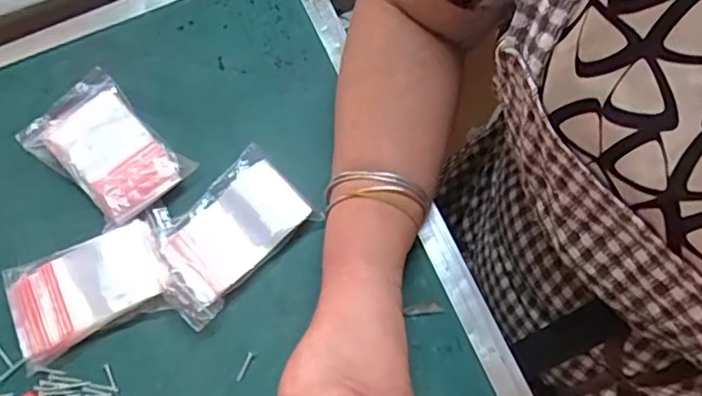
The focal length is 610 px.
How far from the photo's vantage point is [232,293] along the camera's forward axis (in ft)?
1.30

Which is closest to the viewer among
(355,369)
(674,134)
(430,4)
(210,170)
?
(674,134)

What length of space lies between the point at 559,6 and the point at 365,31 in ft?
0.52

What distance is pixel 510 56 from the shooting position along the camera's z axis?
0.29 meters

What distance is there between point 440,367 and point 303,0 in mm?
289

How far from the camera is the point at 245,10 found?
1.556ft

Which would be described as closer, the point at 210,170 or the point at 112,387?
the point at 112,387

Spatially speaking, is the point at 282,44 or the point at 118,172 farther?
the point at 282,44

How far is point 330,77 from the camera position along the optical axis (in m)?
0.45

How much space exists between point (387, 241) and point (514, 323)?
153 millimetres

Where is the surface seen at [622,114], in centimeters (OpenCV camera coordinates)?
(11.2, -3.4, 25.2)

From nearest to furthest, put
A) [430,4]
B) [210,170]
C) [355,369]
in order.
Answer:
1. [355,369]
2. [430,4]
3. [210,170]

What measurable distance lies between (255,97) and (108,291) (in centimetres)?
16.8

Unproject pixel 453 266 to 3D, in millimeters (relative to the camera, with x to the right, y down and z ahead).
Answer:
(68, 46, 404)

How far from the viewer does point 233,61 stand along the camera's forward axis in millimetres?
460

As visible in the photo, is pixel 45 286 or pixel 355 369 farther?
pixel 45 286

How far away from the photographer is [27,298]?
397 millimetres

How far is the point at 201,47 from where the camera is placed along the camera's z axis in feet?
1.52

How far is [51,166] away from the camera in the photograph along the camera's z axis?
43.2cm

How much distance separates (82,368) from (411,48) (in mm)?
293

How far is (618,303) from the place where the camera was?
31.8 centimetres

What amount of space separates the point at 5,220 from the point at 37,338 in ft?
0.30

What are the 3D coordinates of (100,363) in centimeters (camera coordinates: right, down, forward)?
(-16.1, 10.6, 39.2)
